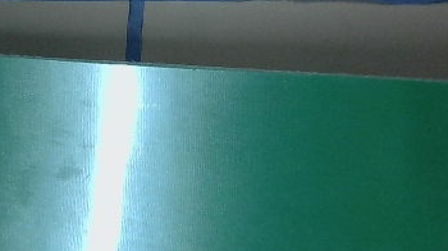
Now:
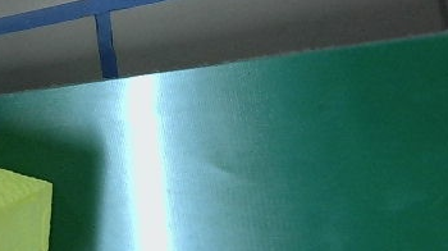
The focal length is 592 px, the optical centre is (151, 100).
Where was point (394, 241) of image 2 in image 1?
out of view
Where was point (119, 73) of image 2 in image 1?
[141, 60]
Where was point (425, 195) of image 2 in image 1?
[413, 220]
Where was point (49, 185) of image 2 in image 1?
moved
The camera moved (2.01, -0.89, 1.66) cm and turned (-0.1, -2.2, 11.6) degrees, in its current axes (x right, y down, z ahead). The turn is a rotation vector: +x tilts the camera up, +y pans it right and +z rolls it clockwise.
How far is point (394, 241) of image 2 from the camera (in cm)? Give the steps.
In image 1: out of view, so can't triangulate
Depth by eye ≈ 20.2 cm
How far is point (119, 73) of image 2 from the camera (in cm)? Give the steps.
In image 1: (141, 60)
Lens distortion: small
With the camera's turn undone = (141, 60) rotated by (0.1, 2.2, -11.6) degrees = (156, 60)
Shift in x = 156 - 119 = 37 px
Pixels from centre = 156 - 151 = 5 px
Depth = (focal length × move right - pixels from centre × move ahead) / shift = (592 × 2.01 - 5 × 1.66) / 37 = (1189.92 - 8.3) / 37 = 1181.62 / 37 = 31.9 cm
